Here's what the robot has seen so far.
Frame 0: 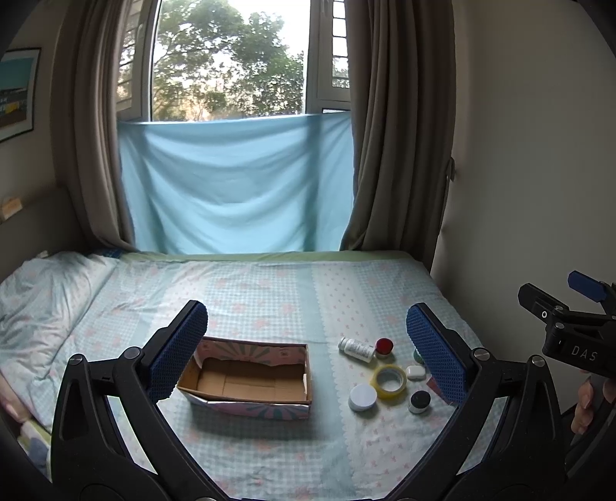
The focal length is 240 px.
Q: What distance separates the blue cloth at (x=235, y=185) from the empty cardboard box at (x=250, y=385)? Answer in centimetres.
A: 91.7
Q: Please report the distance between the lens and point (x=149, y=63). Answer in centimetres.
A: 78.2
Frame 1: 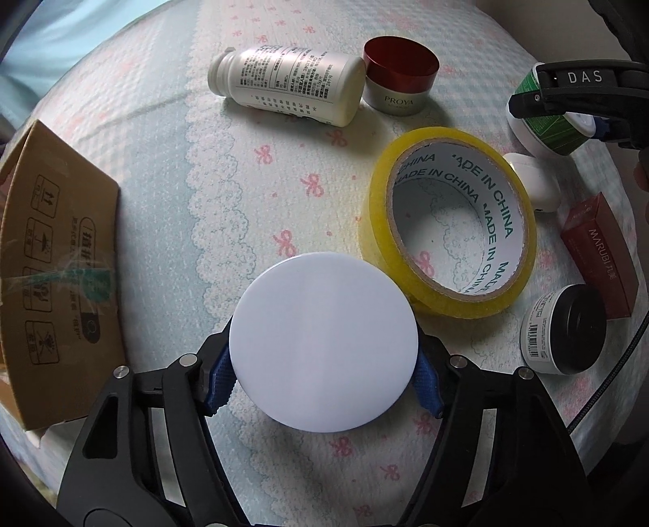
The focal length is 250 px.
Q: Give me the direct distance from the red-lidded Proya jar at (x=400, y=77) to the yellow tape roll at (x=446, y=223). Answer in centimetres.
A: 9.2
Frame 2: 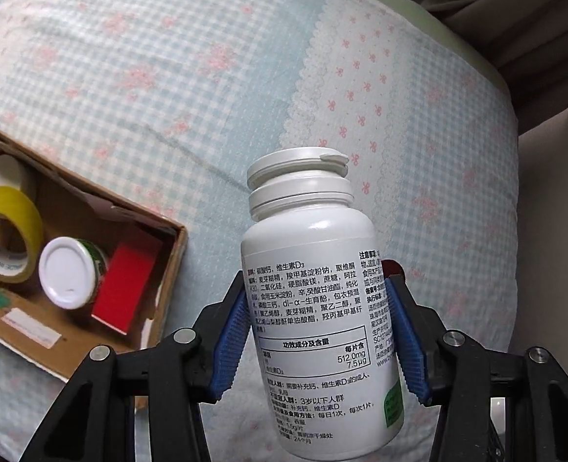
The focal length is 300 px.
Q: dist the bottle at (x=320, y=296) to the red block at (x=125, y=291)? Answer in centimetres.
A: 25.0
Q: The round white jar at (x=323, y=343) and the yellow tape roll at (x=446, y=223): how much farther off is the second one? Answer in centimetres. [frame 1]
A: 5.1
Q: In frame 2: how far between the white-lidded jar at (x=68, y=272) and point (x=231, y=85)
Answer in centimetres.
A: 28.5
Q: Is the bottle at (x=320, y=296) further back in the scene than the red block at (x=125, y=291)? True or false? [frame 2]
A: false
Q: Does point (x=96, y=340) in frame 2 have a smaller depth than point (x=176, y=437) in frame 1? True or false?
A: false
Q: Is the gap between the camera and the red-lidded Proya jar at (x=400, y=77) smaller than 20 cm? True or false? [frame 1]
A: true
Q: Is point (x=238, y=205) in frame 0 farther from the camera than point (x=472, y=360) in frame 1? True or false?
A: true
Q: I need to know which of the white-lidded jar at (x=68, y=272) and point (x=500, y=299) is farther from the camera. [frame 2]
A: point (x=500, y=299)
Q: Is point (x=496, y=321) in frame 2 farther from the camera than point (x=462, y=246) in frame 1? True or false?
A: true
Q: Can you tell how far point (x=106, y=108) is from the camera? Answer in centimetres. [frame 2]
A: 29.7
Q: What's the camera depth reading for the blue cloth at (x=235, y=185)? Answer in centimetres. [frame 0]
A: 113.1
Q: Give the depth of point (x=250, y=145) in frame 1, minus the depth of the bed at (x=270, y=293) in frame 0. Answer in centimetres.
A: -70.8
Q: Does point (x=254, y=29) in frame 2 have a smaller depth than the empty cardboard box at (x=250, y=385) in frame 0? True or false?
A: true
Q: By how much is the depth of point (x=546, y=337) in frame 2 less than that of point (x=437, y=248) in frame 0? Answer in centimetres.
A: 65.1
